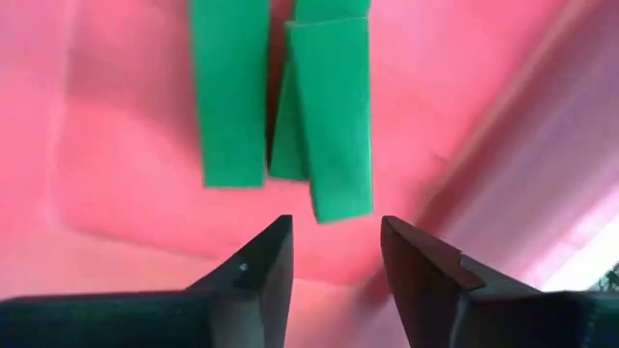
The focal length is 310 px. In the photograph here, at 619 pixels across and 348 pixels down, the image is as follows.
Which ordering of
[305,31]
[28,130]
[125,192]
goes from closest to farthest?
1. [305,31]
2. [28,130]
3. [125,192]

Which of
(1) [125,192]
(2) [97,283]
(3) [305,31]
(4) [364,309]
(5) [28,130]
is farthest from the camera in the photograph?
(4) [364,309]

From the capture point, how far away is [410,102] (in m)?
0.147

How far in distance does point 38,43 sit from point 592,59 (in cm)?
21.2

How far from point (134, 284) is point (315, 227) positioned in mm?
102

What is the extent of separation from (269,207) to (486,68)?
0.124m

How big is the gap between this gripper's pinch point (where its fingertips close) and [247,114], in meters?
0.054

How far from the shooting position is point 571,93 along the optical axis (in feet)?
0.441

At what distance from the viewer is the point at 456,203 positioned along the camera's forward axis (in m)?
0.167

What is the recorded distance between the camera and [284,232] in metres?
0.090

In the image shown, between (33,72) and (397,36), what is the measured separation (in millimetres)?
137

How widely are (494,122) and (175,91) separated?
0.496ft

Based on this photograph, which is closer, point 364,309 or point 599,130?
point 599,130

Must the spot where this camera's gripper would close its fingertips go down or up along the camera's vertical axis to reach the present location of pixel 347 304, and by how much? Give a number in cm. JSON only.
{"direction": "down", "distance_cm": 7.2}

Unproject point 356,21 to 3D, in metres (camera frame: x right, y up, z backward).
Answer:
(0.012, 0.047, -0.096)

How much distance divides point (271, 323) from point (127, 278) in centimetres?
13.3

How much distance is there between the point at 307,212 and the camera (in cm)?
16.8

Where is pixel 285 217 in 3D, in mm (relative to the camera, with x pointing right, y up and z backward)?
(-10, -14, -104)

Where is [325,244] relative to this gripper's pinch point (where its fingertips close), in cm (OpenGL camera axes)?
(-0.5, -2.2, -7.4)

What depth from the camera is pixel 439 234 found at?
0.560 ft

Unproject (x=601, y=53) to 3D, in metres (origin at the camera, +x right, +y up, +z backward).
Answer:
(0.118, 0.050, -0.129)

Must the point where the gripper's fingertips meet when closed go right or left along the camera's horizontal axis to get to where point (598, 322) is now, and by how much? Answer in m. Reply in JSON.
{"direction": "right", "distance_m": 0.024}

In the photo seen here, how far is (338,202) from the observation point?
0.125 metres

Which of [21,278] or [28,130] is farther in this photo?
[21,278]

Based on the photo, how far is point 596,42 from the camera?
0.131 m

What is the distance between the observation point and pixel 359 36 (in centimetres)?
9.8

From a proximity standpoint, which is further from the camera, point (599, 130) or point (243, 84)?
point (599, 130)
